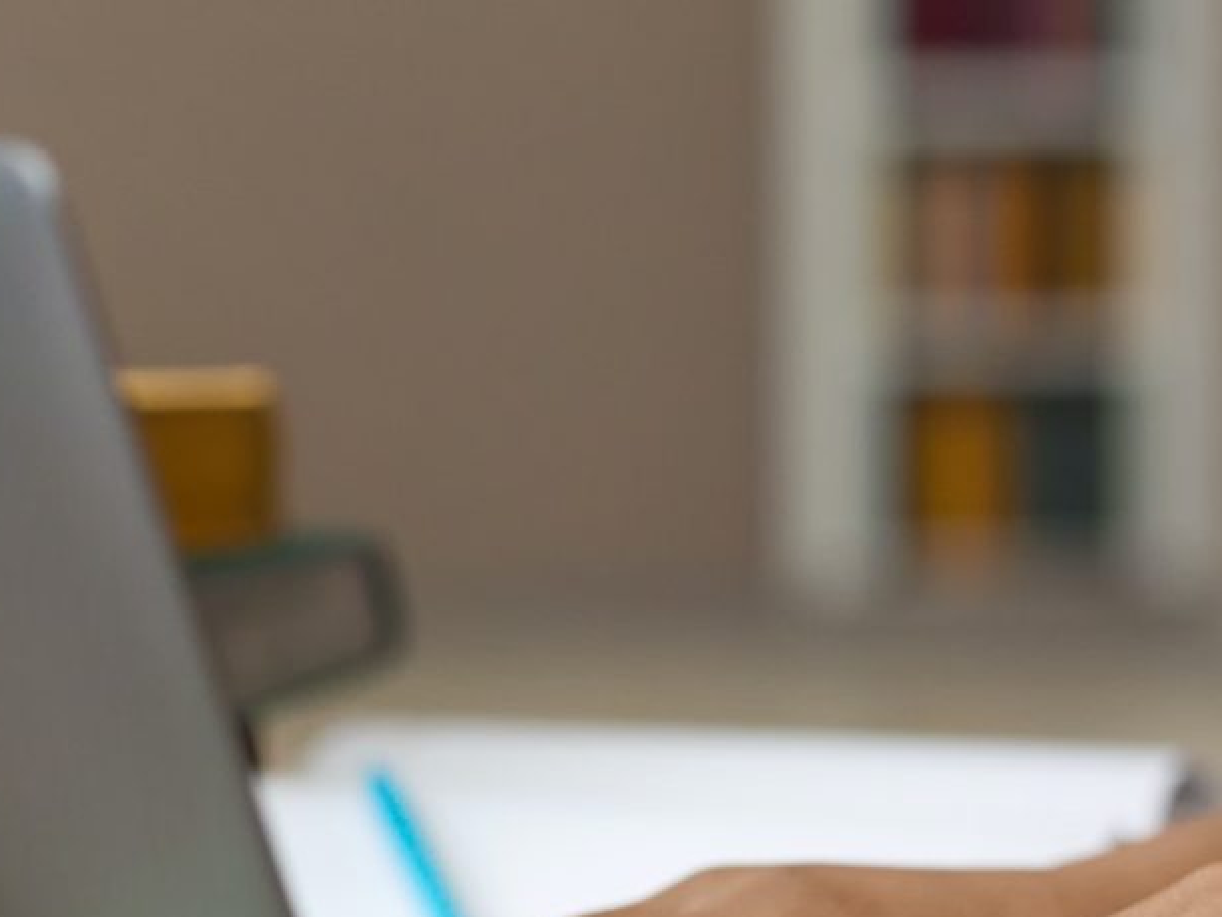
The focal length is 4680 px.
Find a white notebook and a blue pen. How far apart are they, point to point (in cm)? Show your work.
White notebook: at (655, 819), depth: about 116.4 cm
Blue pen: at (420, 867), depth: about 114.1 cm
Gap across the image: about 5.8 cm
Depth gap = 116.4 - 114.1 = 2.3 cm
Distance = sqrt(gap across the image^2 + depth gap^2) = sqrt(5.8^2 + 2.3^2) = 6.2 cm
